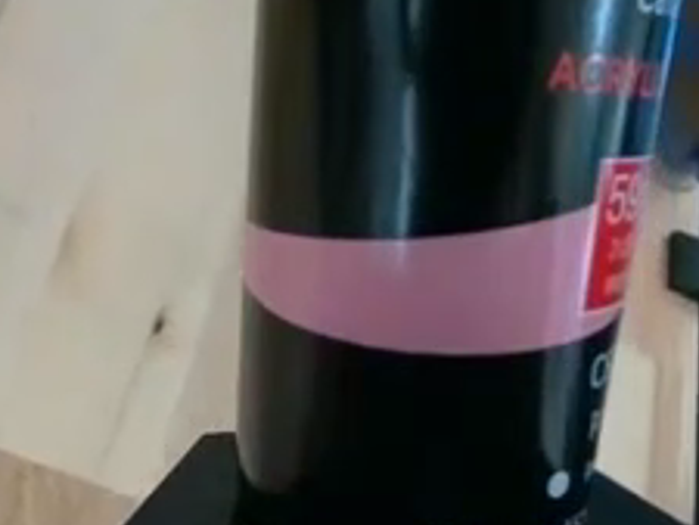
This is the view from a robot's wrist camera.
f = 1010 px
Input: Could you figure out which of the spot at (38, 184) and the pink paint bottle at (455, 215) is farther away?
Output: The spot at (38, 184), I'd say.
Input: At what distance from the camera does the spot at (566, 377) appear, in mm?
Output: I'd estimate 76 mm.
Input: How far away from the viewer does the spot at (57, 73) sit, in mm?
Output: 304 mm from the camera.
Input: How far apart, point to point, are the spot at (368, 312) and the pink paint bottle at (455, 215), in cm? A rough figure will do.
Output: Looks like 1 cm.
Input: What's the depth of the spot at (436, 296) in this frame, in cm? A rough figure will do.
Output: The depth is 7 cm.
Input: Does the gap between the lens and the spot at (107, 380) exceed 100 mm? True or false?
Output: True
